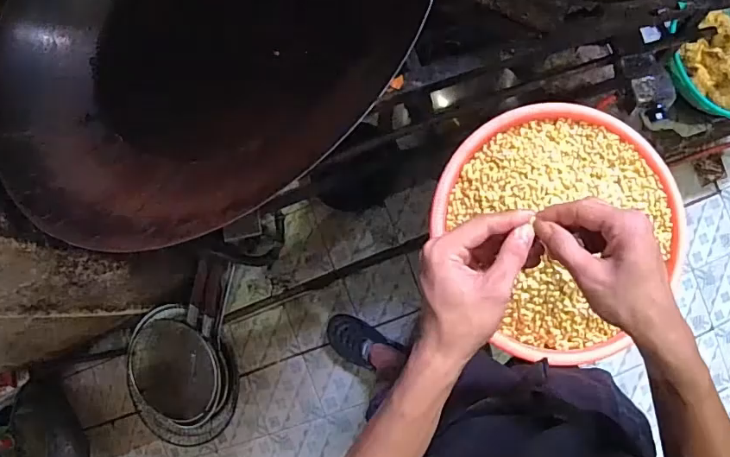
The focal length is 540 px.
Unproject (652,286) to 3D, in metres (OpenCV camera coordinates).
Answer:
(0.202, 0.041, 0.337)

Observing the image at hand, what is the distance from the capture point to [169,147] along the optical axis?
3.108ft

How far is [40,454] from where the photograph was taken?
1.380 metres

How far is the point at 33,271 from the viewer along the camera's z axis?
3.015 ft

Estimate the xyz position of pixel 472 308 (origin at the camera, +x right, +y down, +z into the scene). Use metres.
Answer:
(0.077, 0.058, 0.376)

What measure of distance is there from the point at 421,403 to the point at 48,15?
3.637ft

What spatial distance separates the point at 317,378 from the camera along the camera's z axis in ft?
5.030

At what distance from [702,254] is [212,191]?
4.703 ft

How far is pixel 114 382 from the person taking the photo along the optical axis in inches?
64.71

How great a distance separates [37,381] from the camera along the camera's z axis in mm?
1558

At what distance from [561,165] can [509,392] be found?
14.30 inches

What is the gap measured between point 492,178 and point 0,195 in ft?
2.840

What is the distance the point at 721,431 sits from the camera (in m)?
0.323

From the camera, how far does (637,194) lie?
2.335ft

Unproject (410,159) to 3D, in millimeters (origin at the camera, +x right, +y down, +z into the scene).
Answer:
(131, -203, 1561)

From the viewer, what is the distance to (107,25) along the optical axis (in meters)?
0.999
